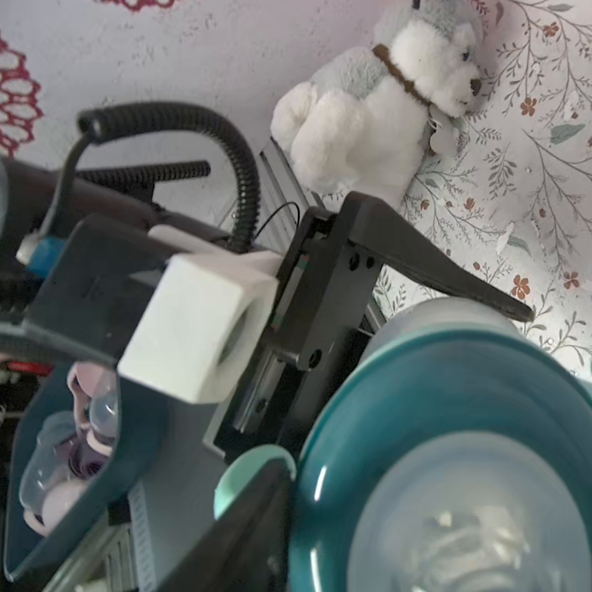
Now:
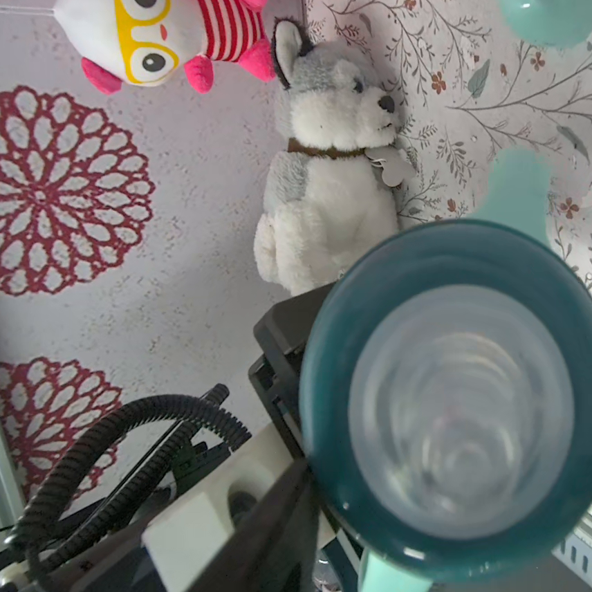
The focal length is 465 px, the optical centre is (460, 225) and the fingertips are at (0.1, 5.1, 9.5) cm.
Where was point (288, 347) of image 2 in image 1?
[357, 238]
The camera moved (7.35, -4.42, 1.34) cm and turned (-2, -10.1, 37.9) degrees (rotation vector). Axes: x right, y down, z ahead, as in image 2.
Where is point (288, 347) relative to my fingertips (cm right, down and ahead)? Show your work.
Match in image 1: (357, 238)
Lens distortion: small
Without the rotation = (357, 238) rotated by (2, 10.1, -37.9) degrees = (459, 256)
Parallax in x = 459 - 288 = 171 px
Pixels from centre = 459 - 460 = -1 px
Depth = (focal length * move right - pixels from centre * move ahead) / parallax = (465 * 7.35 - (-1) * 1.34) / 171 = (3417.75 - (-1.34)) / 171 = 3419.09 / 171 = 20.0 cm
Right of the camera: about -7.4 cm
Down from the camera: about 4.9 cm
Offset = (right, down, depth) - fingertips = (-7.4, 4.9, 20.0) - (0.1, 5.1, 9.5) = (-7.5, -0.2, 10.5) cm
Would closing now pinch that exact spot? no
